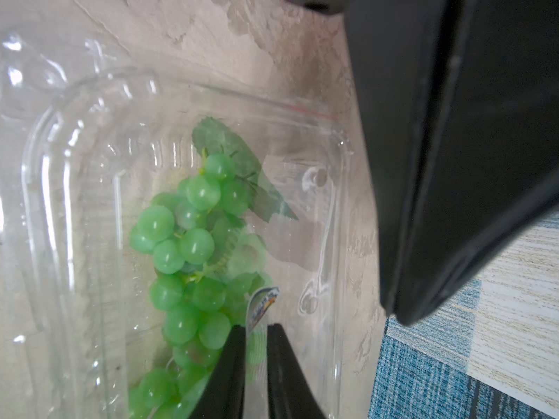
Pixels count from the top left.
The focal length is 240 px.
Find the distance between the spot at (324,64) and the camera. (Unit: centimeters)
It's about 24.9 centimeters away.

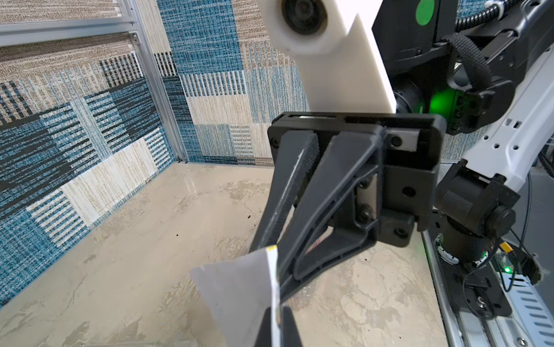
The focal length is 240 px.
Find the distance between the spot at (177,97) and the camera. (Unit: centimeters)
It's about 77.9 centimeters away.

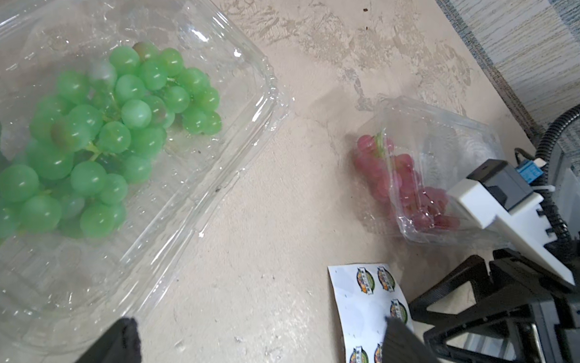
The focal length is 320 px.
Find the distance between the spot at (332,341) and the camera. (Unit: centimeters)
It's about 27.5 centimeters away.

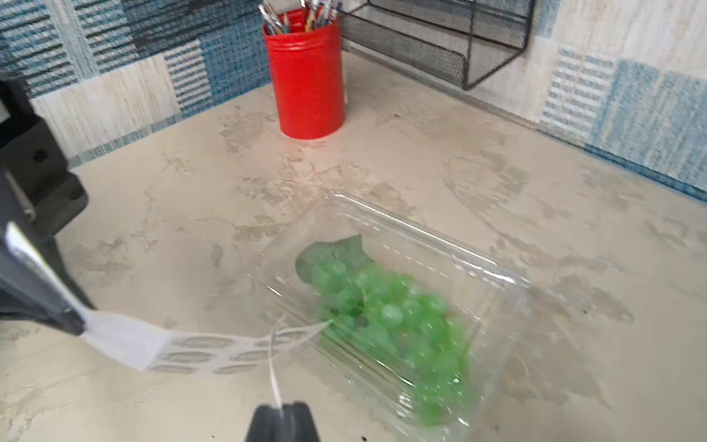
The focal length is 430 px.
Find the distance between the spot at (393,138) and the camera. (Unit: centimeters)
It's about 64.9 centimeters away.

